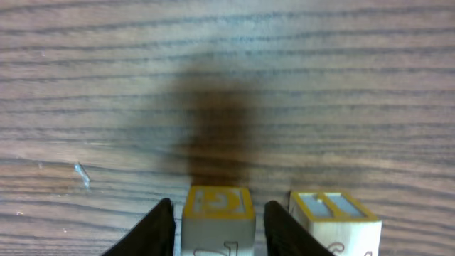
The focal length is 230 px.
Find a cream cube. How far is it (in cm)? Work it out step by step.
Location: (218, 220)
Edge pixels: (182, 221), (254, 221)
Apparent size = 254 - 182 = 72 px
Real size: about 2.6 cm
Depth = focal length * real size / apparent size = 230 * 2.6 / 72 = 8.3 cm
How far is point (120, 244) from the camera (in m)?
0.060
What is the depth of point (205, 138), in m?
0.115
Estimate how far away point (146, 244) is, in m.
0.063
